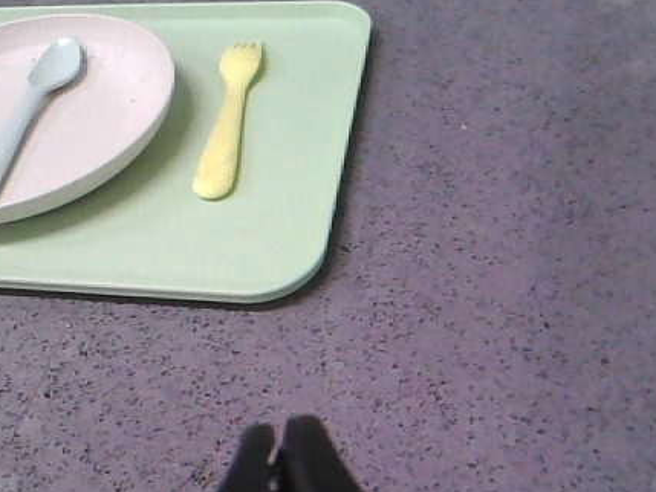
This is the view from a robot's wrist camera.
Is pixel (251, 34) nearer the camera than pixel (638, 202), or is it the reverse?
pixel (638, 202)
From the viewpoint of this shot, is pixel (104, 275) under 18 cm away? (Y/N)
N
Distance, pixel (280, 107) to pixel (601, 364)? A rough figure will do.
24 cm
Is it the case that pixel (280, 107) lies farther from the camera than pixel (592, 436)? (Y/N)
Y
What depth would a depth sensor at the camera report for pixel (621, 231)? A rough figure will do.
36 cm
how far between pixel (638, 202) and pixel (621, 231)
A rough figure will do.
2 cm
How far away from the viewer does pixel (601, 364) sit? A rough figure will do.
31 cm
